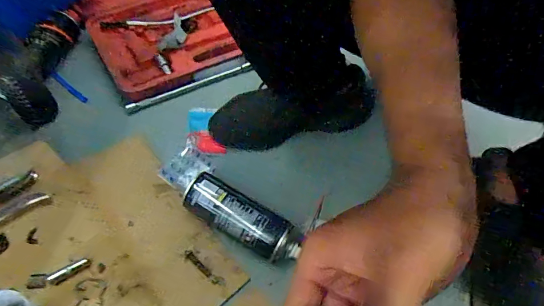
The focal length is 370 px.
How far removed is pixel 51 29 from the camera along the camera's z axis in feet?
2.182

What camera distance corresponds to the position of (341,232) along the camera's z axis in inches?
9.14

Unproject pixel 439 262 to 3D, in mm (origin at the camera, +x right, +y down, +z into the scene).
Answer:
(89, 58, 196)

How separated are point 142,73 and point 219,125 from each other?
0.202 meters

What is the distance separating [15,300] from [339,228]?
43.5 centimetres

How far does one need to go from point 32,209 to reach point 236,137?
1.043 ft

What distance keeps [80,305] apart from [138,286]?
73 millimetres

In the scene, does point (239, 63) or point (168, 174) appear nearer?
point (168, 174)

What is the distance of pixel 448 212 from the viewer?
206mm

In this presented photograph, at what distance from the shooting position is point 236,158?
1.994 feet

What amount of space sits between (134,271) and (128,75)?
36.8cm

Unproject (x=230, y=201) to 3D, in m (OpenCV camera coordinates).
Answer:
(-0.060, 0.069, 0.527)

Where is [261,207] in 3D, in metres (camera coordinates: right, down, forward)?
(-0.015, 0.079, 0.534)

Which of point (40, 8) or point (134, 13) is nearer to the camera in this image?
point (40, 8)

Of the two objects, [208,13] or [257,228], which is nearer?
[257,228]

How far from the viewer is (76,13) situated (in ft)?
2.584

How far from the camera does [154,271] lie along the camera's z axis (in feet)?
1.757

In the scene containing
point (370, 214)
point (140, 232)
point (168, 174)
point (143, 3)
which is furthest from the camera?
point (143, 3)

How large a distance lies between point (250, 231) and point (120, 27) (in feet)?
1.737

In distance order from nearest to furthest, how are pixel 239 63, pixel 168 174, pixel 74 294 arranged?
1. pixel 74 294
2. pixel 168 174
3. pixel 239 63

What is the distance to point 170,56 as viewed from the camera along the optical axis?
2.492ft

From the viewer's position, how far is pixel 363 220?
23.1cm

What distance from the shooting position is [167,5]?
87.7 cm
